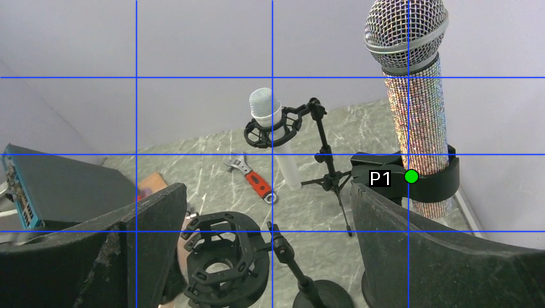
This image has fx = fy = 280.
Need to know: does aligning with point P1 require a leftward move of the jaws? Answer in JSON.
{"estimate": false}

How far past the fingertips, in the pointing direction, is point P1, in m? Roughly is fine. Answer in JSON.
{"estimate_m": 0.07}

